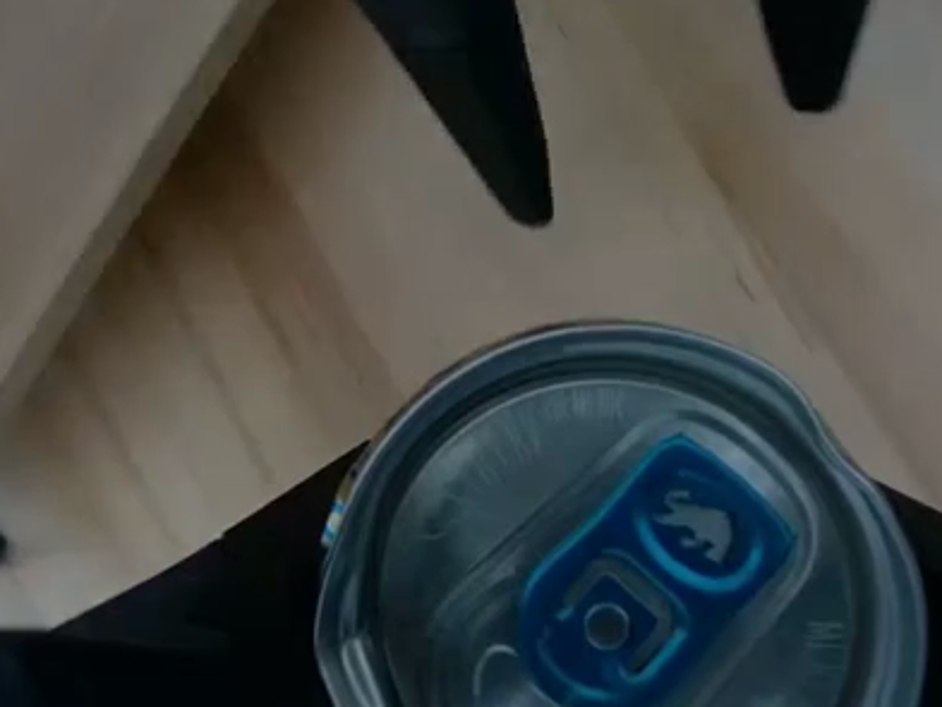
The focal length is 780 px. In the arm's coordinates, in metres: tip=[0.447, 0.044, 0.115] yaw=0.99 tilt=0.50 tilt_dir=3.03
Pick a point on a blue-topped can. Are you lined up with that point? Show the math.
Blue-topped can: at (619, 600)
Spot straight below the gripper: (582, 482)
Error right in the image ≈ 0.011 m
Error up in the image ≈ -0.006 m
Image right, in the arm's axes = (cos(yaw), sin(yaw)) = (cos(0.99), sin(0.99)) = (0.549, 0.836)
Image up, in the arm's axes = (-sin(yaw), cos(yaw)) = (-0.836, 0.549)
Move = error right × image right + error up × image up = 0.011 × (0.549, 0.836) + (-0.006) × (-0.836, 0.549) = (0.011, 0.006) m
Target = tip + move = (0.447, 0.044) + (0.011, 0.006) = (0.458, 0.050) m
Length of the move = √(0.011² + 0.006²) = 0.013 m
Lined up (within 0.02 m)? 0.013 < 0.02, so yes
